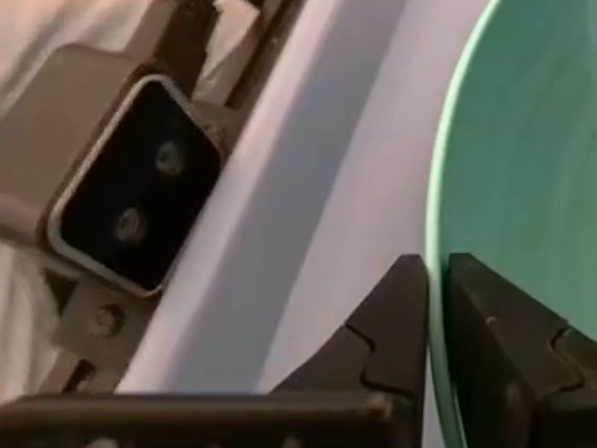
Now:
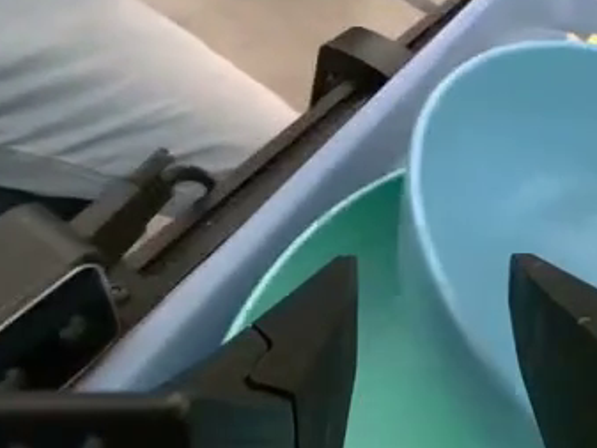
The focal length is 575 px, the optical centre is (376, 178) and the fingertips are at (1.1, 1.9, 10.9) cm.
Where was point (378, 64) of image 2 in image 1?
out of view
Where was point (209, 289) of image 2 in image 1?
[291, 95]
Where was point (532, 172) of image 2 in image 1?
out of view
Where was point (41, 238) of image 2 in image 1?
[96, 68]
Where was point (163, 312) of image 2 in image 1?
[253, 128]
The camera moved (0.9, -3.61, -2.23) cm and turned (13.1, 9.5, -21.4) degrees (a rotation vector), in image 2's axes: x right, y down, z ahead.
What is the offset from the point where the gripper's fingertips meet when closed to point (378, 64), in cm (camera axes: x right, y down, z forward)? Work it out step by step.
In image 1: out of view, so can't triangulate
Estimated depth ≈ 27.0 cm
Right of the camera = (x - centre x) · depth / focal length = (378 - 376) · 27.0 / 575 = 0.1 cm
Down from the camera = (y - centre y) · depth / focal length = (64 - 178) · 27.0 / 575 = -5.4 cm
Offset = (right, down, depth) - fingertips = (0.1, -5.4, 27.0) - (1.1, 1.9, 10.9) = (-1.0, -7.3, 16.1) cm
Would closing now pinch that exact spot? no
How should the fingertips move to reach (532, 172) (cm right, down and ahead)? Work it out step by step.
In image 1: out of view, so can't triangulate
Estimated depth ≈ 18.5 cm
Right of the camera = (x - centre x) · depth / focal length = (532 - 376) · 18.5 / 575 = 5.0 cm
Down from the camera = (y - centre y) · depth / focal length = (172 - 178) · 18.5 / 575 = -0.2 cm
Offset = (right, down, depth) - fingertips = (5.0, -0.2, 18.5) - (1.1, 1.9, 10.9) = (3.9, -2.1, 7.6) cm
Would closing now pinch that exact spot? no
